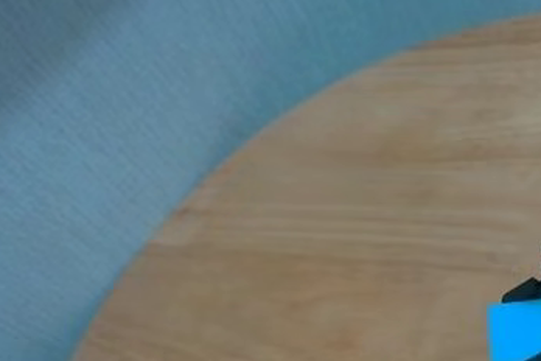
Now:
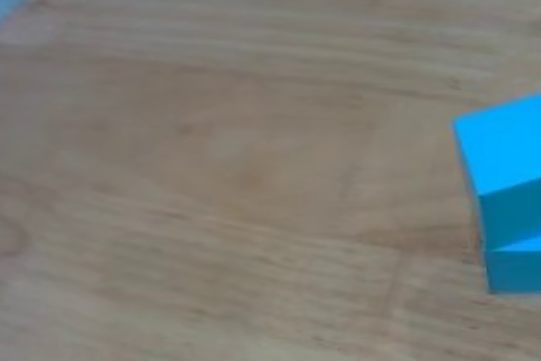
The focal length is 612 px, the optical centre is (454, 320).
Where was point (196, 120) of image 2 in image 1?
[302, 298]
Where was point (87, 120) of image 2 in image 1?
[224, 302]
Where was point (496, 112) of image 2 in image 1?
[515, 309]
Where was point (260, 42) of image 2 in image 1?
[345, 232]
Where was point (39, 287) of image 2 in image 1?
out of view
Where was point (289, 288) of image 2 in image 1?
out of view
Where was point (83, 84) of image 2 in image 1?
[219, 273]
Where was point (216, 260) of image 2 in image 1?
out of view
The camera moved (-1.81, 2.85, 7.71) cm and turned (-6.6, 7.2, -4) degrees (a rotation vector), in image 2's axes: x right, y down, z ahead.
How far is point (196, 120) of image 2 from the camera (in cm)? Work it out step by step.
In image 1: (302, 298)
Lens distortion: small
Corrected for the turn = (302, 298) rotated by (6.6, -7.2, 4) degrees = (219, 210)
Disparity in y = 210 - 120 = 90 px
Pixels from centre = 210 - 320 = -110 px
Depth = (focal length × move down - pixels from centre × move ahead) / disparity = (612 × 2.85 - (-110) × 7.71) / 90 = (1744.2 - (-848.1)) / 90 = 2592.3 / 90 = 28.8 cm
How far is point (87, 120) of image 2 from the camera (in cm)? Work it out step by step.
In image 1: (224, 302)
Lens distortion: small
Corrected for the turn = (224, 302) rotated by (6.6, -7.2, 4) degrees = (132, 208)
Disparity in y = 208 - 120 = 88 px
Pixels from centre = 208 - 320 = -112 px
Depth = (focal length × move down - pixels from centre × move ahead) / disparity = (612 × 2.85 - (-112) × 7.71) / 88 = (1744.2 - (-863.52)) / 88 = 2607.72 / 88 = 29.6 cm
